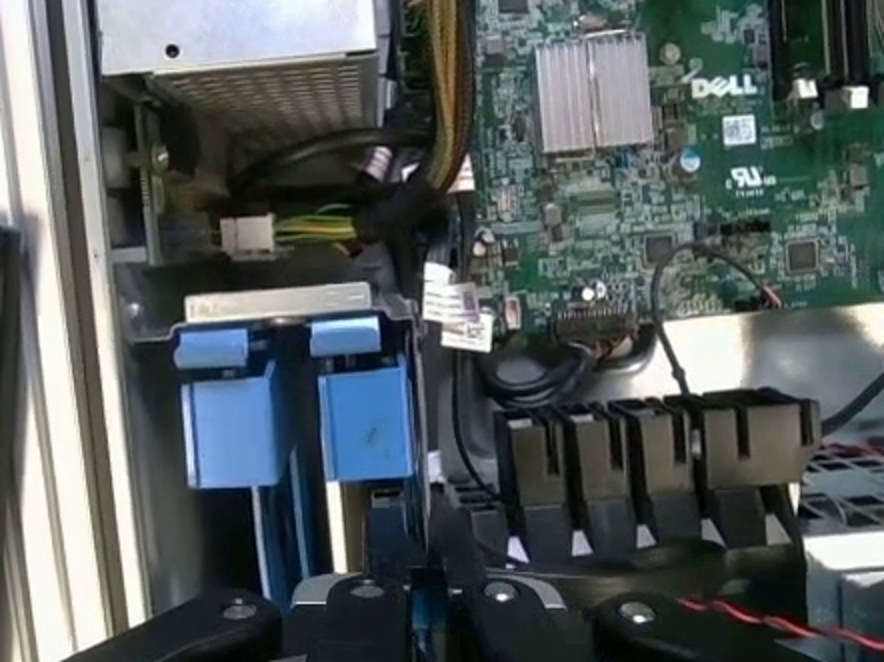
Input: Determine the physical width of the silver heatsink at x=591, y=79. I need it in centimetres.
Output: 4.4 cm
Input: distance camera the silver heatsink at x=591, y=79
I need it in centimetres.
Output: 31.2 cm
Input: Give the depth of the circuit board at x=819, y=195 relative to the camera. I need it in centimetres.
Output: 32.1 cm
